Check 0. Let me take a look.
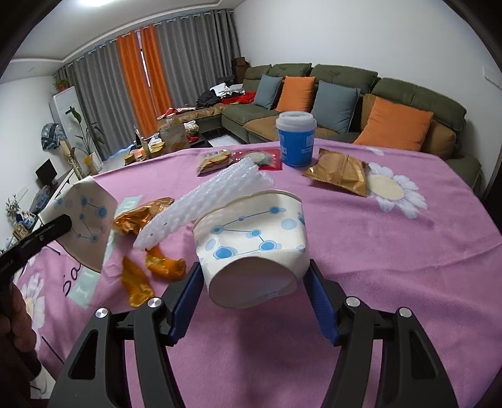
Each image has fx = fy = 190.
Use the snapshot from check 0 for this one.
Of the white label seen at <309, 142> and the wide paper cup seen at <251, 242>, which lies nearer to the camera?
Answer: the wide paper cup
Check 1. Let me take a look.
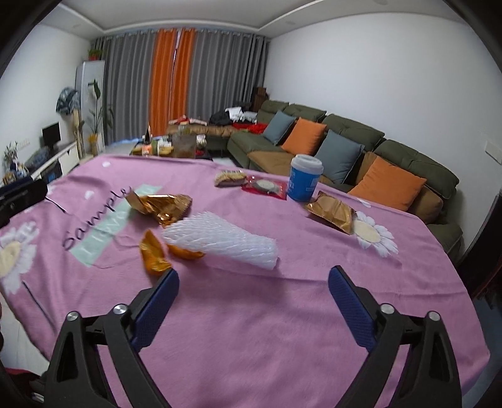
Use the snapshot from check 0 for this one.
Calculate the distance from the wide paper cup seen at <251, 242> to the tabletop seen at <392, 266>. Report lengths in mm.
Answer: ~141 mm
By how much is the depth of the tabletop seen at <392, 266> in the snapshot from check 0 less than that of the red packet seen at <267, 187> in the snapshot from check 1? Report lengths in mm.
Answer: 218 mm
